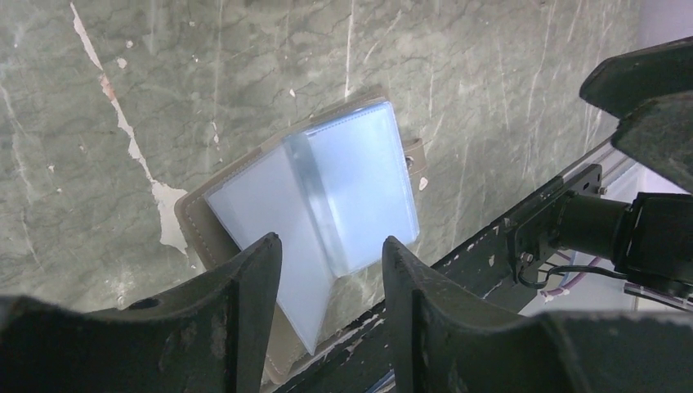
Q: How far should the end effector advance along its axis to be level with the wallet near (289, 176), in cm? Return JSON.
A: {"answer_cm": 4.8}
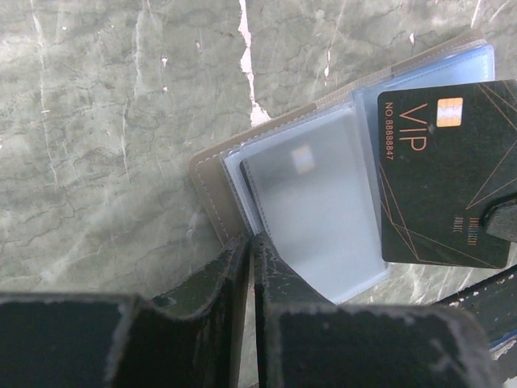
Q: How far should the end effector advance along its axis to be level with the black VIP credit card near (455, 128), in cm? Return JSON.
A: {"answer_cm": 2.5}
